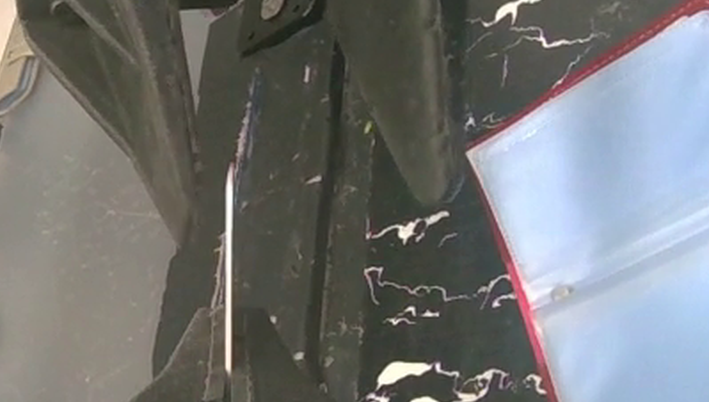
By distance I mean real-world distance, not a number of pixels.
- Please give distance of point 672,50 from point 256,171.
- About 234 mm, straight-line.
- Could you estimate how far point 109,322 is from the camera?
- 486 mm, roughly.
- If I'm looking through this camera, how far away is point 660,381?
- Around 241 mm.
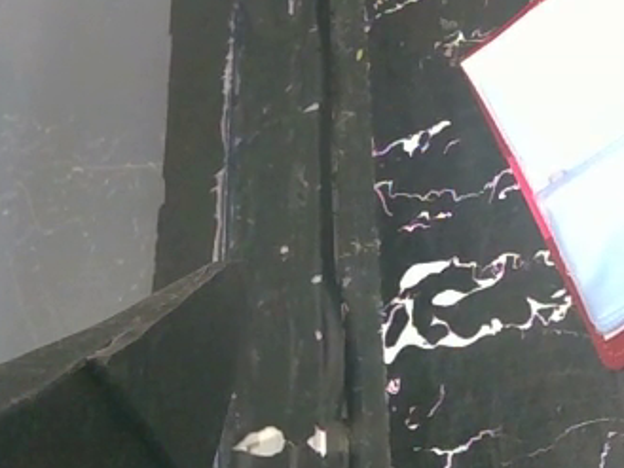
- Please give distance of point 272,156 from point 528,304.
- About 186 mm, straight-line.
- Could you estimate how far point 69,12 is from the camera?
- 668 mm, roughly.
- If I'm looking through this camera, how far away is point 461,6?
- Around 379 mm.
